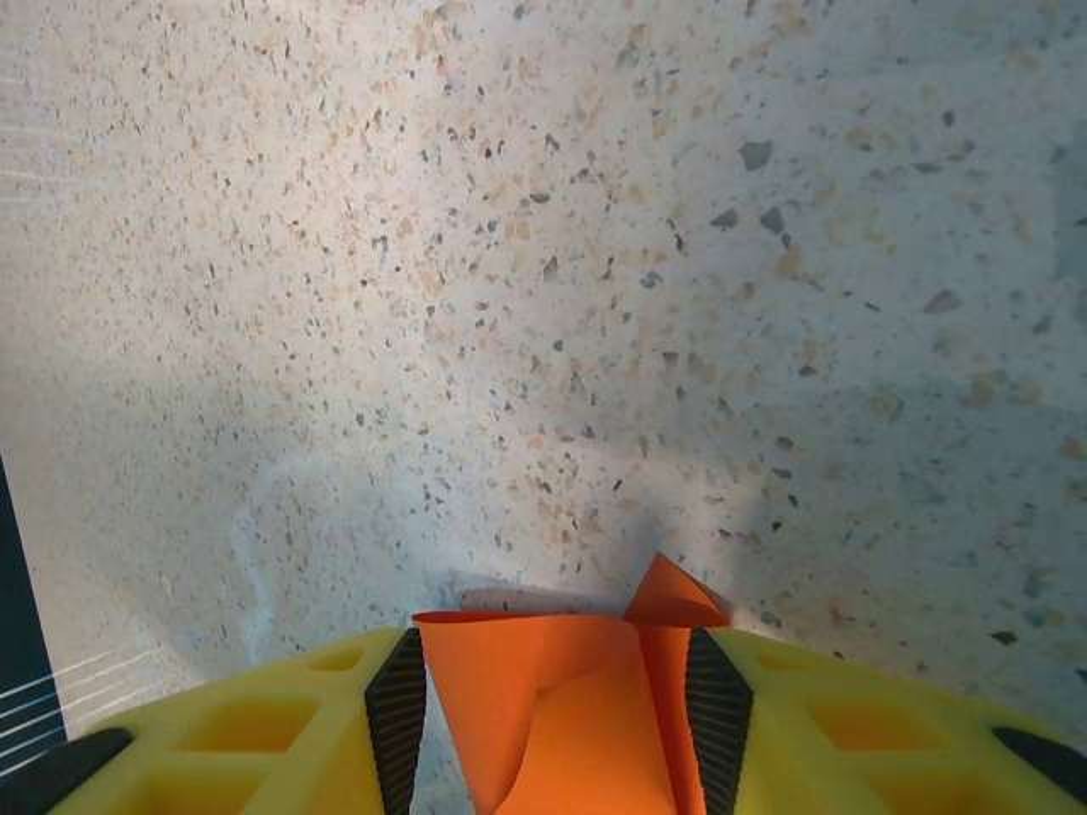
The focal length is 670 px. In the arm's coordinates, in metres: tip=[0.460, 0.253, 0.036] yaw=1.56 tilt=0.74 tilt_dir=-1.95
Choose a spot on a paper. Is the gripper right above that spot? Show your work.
Paper: pixel (564, 705)
Spot straight below the gripper: (653, 594)
Offset right in the image ~ -0.008 m
Offset up in the image ~ -0.017 m
Image right, in the arm's axes = (cos(yaw), sin(yaw)) = (cos(1.56), sin(1.56)) = (0.011, 1.000)
Image up, in the arm's axes = (-sin(yaw), cos(yaw)) = (-1.000, 0.011)
Move = offset right * image right + offset up * image up = -0.008 * (0.011, 1.000) + (-0.017) * (-1.000, 0.011) = (0.017, -0.008) m
Goal = tip + move = (0.460, 0.253) + (0.017, -0.008) = (0.477, 0.245) m
Distance to move = sqrt(0.017**2 + (-0.008)**2) = 0.019 m
Lined up (within 0.02 m)? 0.019 < 0.02, so yes
